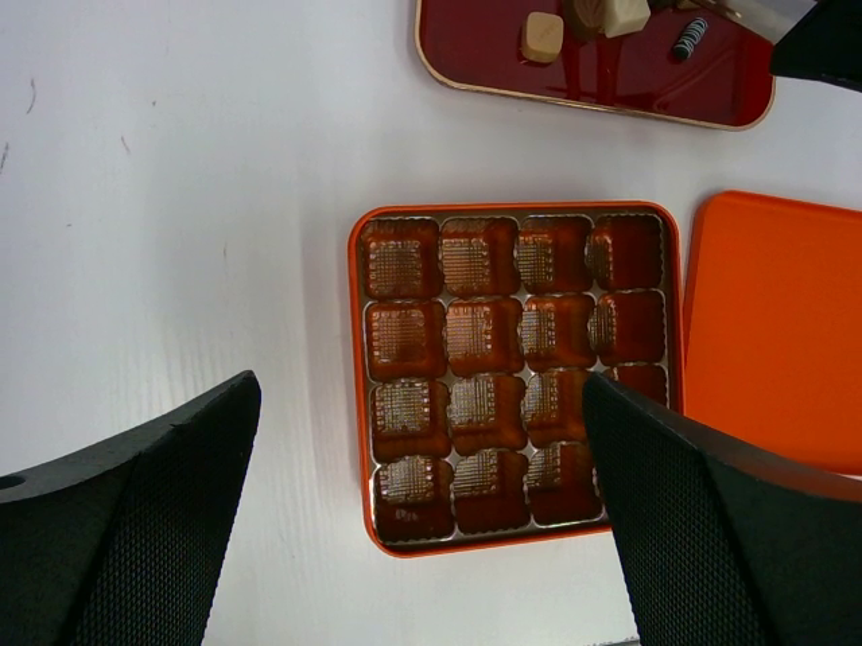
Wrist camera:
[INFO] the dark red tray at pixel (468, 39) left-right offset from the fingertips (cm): right: 2.8
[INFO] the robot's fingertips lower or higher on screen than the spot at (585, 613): higher
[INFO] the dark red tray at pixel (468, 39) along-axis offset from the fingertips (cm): 26.0
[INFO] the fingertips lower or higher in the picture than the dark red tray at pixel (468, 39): lower
